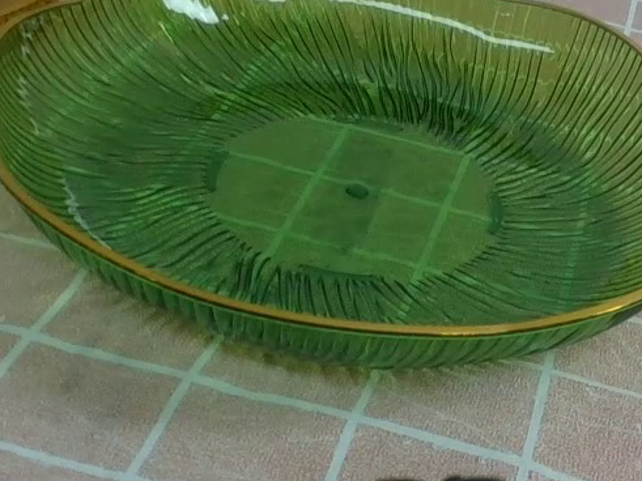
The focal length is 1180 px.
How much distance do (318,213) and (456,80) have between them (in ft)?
0.363

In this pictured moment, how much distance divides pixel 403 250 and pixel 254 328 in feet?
0.282

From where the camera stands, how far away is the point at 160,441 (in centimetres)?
30.8

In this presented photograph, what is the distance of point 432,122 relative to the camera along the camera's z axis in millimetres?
457

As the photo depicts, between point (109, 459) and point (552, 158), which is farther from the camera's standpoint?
point (552, 158)

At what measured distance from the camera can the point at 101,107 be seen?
42.9cm

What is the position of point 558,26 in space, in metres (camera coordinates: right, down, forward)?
(0.095, -0.086, 0.471)

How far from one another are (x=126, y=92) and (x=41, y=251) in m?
0.092

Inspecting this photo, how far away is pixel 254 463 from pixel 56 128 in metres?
0.158

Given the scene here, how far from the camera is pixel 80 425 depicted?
0.310 metres

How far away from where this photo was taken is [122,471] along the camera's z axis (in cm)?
29.8

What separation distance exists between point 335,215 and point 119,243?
7.3cm

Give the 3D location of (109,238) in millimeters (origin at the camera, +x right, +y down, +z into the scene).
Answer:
(-65, -1, 371)

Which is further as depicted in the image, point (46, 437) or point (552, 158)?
point (552, 158)

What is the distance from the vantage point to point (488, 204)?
0.414 m

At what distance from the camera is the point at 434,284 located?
372 mm

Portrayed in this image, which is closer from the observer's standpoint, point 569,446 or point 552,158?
point 569,446

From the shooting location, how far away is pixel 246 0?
47.9 cm

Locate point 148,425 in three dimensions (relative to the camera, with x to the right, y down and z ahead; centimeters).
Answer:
(-4.5, 4.8, 31.2)

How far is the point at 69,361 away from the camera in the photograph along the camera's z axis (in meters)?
0.330

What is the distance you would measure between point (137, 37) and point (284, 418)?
0.634ft
